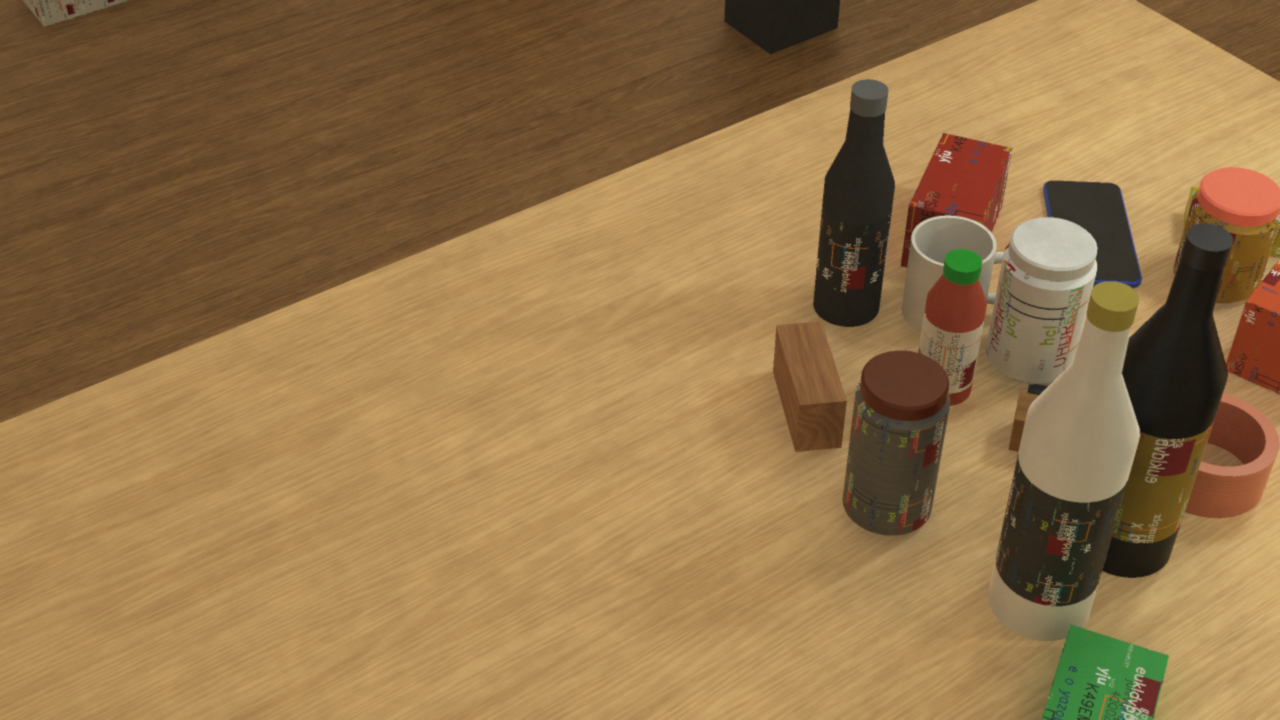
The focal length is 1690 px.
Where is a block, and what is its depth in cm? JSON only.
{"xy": [809, 386], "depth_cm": 137.1}
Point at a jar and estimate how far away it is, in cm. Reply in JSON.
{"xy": [1041, 299], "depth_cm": 138.3}
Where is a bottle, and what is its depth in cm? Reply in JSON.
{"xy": [1069, 480], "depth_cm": 113.4}
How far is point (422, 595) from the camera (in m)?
1.28
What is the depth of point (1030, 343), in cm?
141.6
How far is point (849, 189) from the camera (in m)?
1.41
